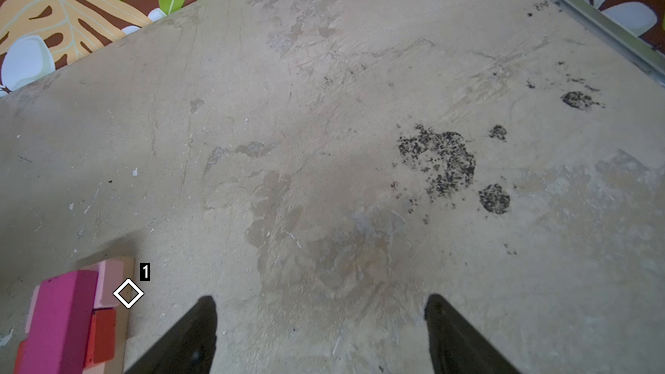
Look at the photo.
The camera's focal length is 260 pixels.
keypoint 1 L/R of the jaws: left
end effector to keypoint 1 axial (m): 0.07
